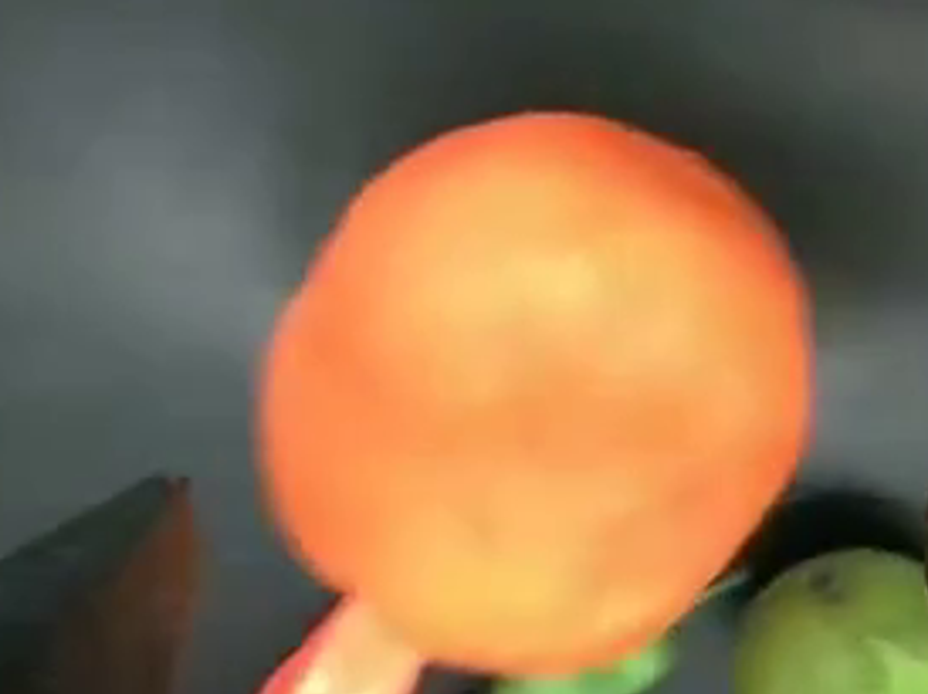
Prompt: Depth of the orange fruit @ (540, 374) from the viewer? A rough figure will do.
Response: 0.13m

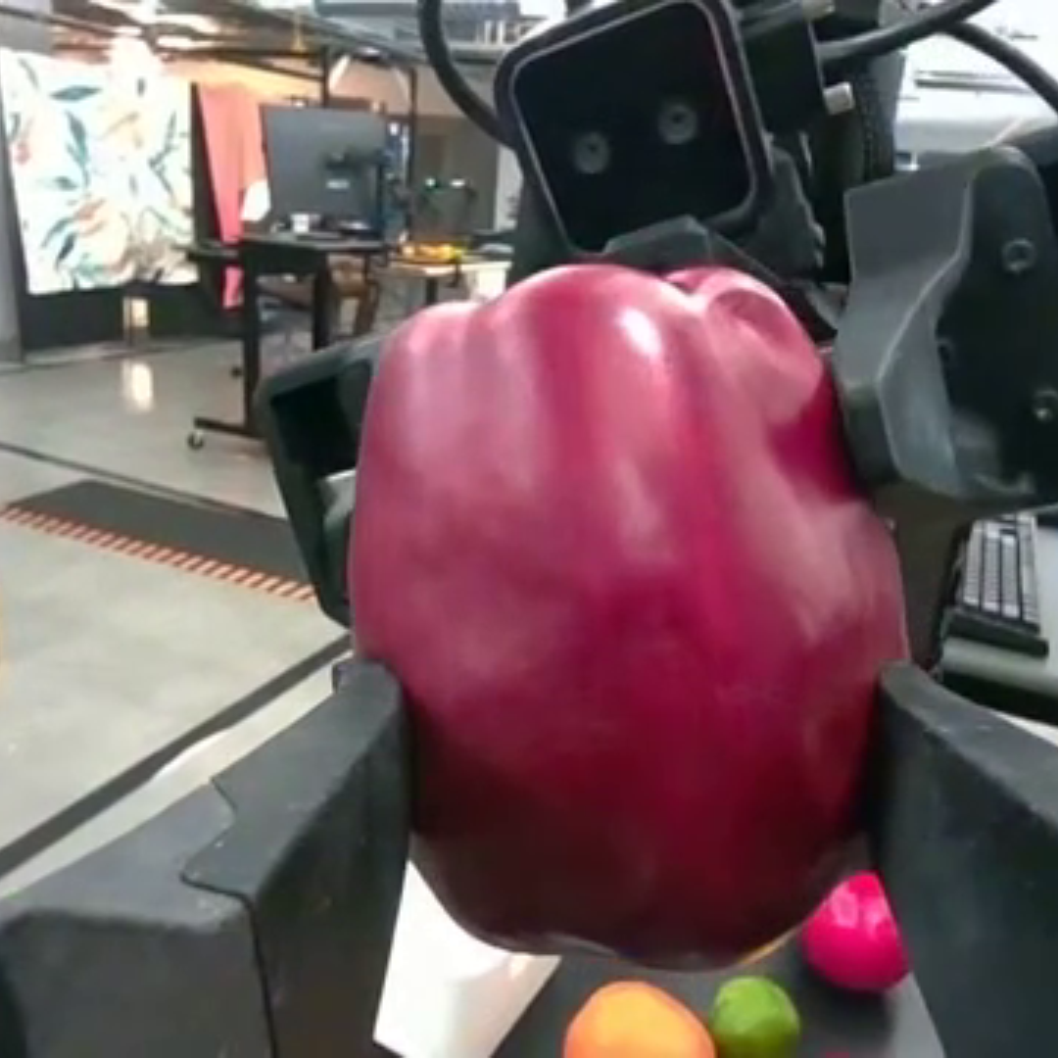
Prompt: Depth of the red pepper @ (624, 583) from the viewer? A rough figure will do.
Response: 0.09m

